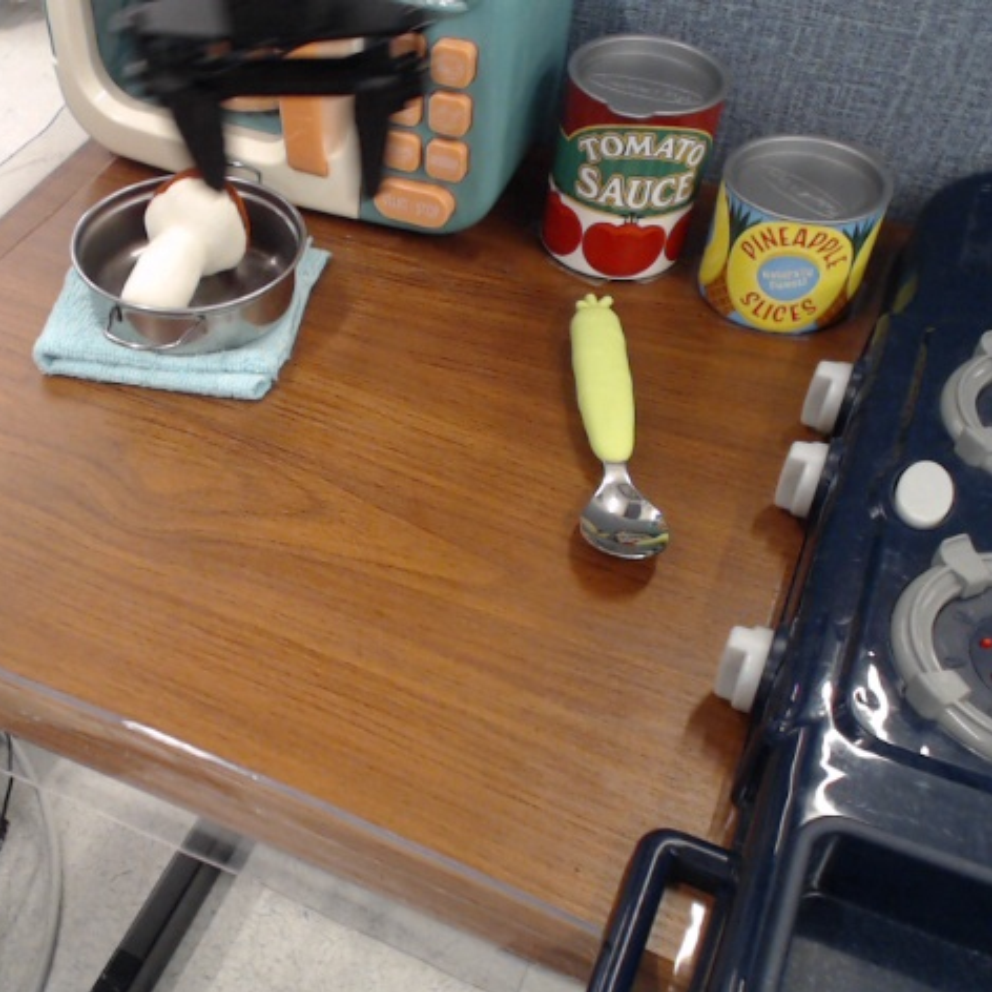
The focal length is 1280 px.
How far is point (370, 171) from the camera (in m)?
0.451
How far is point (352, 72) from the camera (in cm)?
42.8
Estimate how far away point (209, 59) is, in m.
0.440
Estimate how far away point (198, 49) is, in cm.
44.1
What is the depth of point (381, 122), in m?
0.432
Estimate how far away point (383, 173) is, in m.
0.451
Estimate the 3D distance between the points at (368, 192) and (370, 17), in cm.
6.4
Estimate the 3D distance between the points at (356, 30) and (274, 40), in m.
0.027
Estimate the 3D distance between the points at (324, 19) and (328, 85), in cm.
2.3
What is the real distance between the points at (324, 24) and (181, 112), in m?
0.058
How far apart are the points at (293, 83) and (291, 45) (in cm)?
2.1
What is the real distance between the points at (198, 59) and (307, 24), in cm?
5.0
